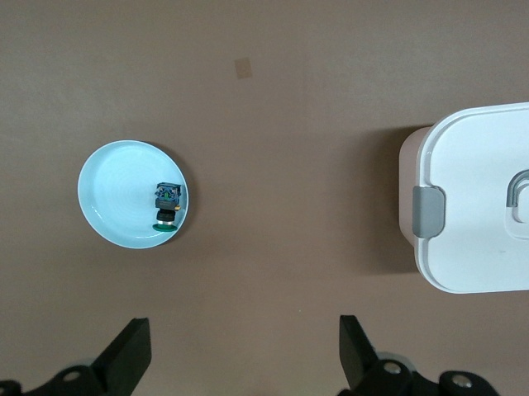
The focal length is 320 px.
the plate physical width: 7.3 inches.
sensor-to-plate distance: 21.2 inches.
